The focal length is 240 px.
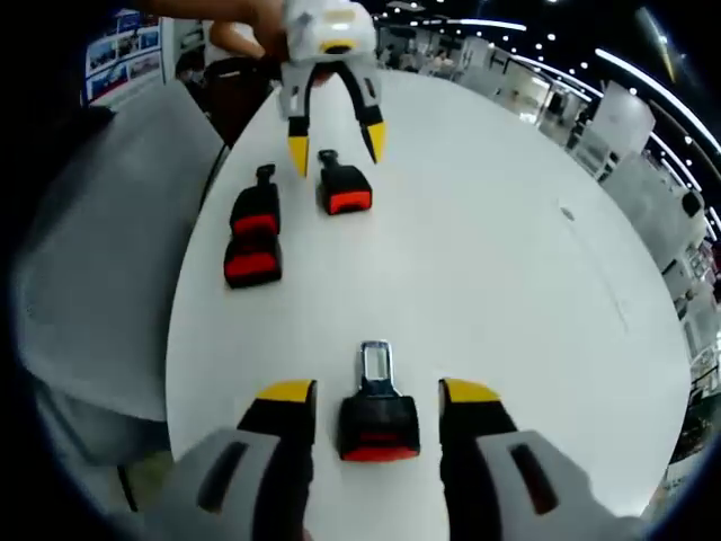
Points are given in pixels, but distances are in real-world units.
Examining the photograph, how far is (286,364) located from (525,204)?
0.410 m

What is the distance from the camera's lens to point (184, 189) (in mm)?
243

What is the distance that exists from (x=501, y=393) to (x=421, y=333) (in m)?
0.091

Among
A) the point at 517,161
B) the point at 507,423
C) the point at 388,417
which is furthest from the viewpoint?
the point at 517,161

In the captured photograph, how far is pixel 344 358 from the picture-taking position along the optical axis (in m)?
0.172

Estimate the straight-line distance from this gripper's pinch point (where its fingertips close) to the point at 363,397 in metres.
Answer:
0.021

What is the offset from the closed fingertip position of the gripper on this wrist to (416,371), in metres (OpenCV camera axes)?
(0.033, 0.010, 0.045)

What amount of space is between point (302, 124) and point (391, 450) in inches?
11.11

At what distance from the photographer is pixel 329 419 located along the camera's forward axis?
14.5 cm

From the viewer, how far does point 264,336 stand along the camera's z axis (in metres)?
0.174

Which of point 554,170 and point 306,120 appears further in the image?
point 554,170

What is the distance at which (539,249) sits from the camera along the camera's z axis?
26.5 cm

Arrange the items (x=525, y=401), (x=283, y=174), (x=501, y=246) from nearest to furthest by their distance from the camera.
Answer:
(x=525, y=401), (x=501, y=246), (x=283, y=174)

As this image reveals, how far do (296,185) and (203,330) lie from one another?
0.684 feet

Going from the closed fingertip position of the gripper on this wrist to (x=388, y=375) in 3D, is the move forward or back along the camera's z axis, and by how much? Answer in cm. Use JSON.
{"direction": "forward", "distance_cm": 3.7}

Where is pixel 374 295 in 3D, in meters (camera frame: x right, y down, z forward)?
(0.006, 0.016, 0.204)

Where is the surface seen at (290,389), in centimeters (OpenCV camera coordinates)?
(-3.4, 4.9, 9.3)

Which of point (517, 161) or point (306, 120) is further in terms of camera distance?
point (517, 161)

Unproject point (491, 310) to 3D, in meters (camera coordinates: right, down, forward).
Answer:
(0.119, 0.032, 0.206)

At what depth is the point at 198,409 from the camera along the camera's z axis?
13.2 cm

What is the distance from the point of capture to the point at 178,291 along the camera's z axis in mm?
185

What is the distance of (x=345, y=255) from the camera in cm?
22.6

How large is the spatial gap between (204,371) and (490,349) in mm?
244

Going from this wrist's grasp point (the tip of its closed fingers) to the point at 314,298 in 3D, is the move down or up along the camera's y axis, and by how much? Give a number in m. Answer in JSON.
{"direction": "up", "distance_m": 0.044}

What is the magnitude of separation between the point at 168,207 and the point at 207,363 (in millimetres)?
204

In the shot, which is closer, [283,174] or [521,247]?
[521,247]

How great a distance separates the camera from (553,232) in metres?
0.295
